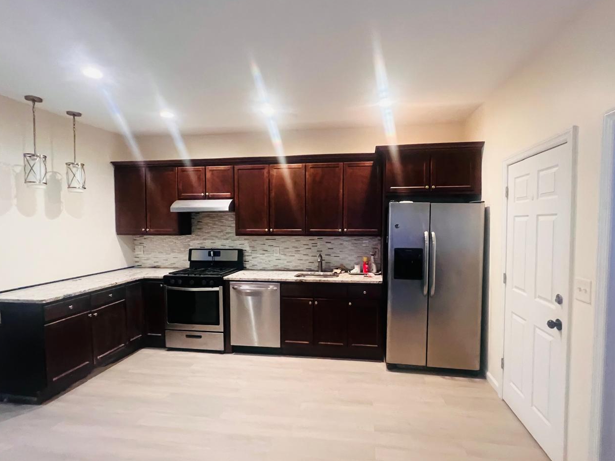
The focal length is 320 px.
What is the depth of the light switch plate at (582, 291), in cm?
176.2
